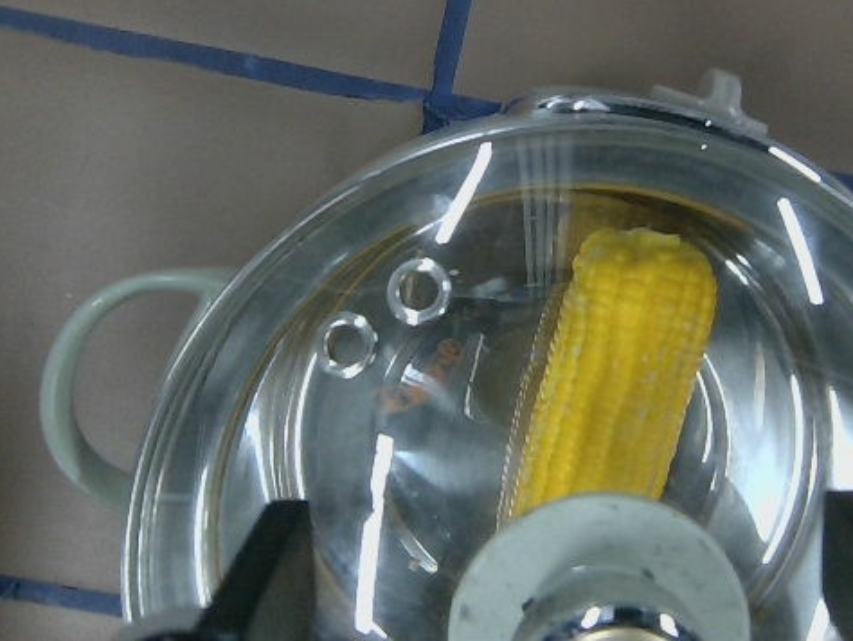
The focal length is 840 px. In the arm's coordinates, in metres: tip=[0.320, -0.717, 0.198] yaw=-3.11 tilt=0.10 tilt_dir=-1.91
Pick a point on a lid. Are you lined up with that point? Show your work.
Lid: at (371, 427)
Spot straight below the gripper: (520, 360)
Gap right in the picture ≈ -0.055 m
Gap up in the picture ≈ -0.020 m
Picture right, in the arm's axes = (cos(yaw), sin(yaw)) = (cos(-3.11), sin(-3.11)) = (-1.000, -0.032)
Picture up, in the arm's axes = (-sin(yaw), cos(yaw)) = (0.032, -1.000)
Move = gap right * picture right + gap up * picture up = -0.055 * (-1.000, -0.032) + (-0.020) * (0.032, -1.000) = (0.054, 0.022) m
Goal = tip + move = (0.320, -0.717) + (0.054, 0.022) = (0.374, -0.695) m
Length of the move = sqrt(0.054^2 + 0.022^2) = 0.058 m
Lined up (within 0.02 m)? 0.058 >= 0.02, so no
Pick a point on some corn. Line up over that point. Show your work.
Corn: at (630, 353)
Spot straight below the gripper: (520, 360)
Gap right in the picture ≈ 0.031 m
Gap up in the picture ≈ 0.011 m
Picture right, in the arm's axes = (cos(yaw), sin(yaw)) = (cos(-3.11), sin(-3.11)) = (-1.000, -0.032)
Picture up, in the arm's axes = (-sin(yaw), cos(yaw)) = (0.032, -1.000)
Move = gap right * picture right + gap up * picture up = 0.031 * (-1.000, -0.032) + 0.011 * (0.032, -1.000) = (-0.031, -0.012) m
Goal = tip + move = (0.320, -0.717) + (-0.031, -0.012) = (0.289, -0.729) m
Length of the move = sqrt((-0.031)^2 + (-0.012)^2) = 0.033 m
Lined up already (within 0.02 m)? 0.033 >= 0.02, so no
